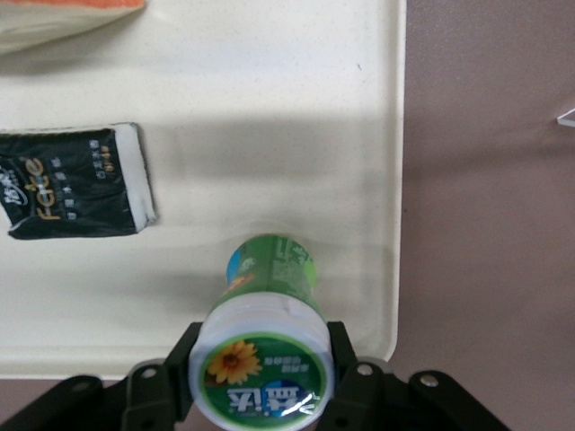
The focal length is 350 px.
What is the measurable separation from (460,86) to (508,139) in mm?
37

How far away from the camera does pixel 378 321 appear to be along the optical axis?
209 mm

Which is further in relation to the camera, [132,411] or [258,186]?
[258,186]

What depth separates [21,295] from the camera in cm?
22.7

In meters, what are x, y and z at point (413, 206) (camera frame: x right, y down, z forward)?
(0.066, -0.005, 0.186)

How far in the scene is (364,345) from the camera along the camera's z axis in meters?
0.216

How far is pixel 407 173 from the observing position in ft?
0.589

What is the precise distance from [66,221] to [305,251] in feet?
0.401

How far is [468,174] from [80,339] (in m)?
0.266

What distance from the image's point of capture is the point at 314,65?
163mm

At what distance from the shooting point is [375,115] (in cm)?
16.9

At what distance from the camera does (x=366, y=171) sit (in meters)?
0.179

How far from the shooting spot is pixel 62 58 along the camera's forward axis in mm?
171

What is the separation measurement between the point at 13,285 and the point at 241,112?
19.2cm

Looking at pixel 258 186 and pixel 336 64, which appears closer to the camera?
pixel 336 64

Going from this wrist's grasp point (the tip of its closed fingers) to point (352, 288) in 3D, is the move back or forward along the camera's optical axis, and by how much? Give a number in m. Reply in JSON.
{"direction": "forward", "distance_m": 0.049}

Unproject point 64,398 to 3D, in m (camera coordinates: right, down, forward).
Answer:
(-0.062, 0.050, 0.094)

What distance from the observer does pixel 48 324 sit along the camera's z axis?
234 mm

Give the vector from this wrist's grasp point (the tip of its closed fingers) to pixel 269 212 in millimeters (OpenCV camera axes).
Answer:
(-3, -55, 37)

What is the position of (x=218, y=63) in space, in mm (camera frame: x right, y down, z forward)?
(-35, -74, 166)

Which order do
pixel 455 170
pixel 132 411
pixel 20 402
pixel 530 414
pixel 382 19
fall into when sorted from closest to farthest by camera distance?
1. pixel 132 411
2. pixel 382 19
3. pixel 455 170
4. pixel 530 414
5. pixel 20 402

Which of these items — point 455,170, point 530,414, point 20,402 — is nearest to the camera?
point 455,170

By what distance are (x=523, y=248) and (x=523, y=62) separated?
0.096 m

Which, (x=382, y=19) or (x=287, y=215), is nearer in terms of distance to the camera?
(x=382, y=19)

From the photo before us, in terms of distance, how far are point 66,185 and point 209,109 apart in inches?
3.05

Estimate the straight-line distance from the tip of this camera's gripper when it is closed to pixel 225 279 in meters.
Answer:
0.064

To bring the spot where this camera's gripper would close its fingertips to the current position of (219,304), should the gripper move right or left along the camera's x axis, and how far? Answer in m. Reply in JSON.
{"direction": "left", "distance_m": 0.019}
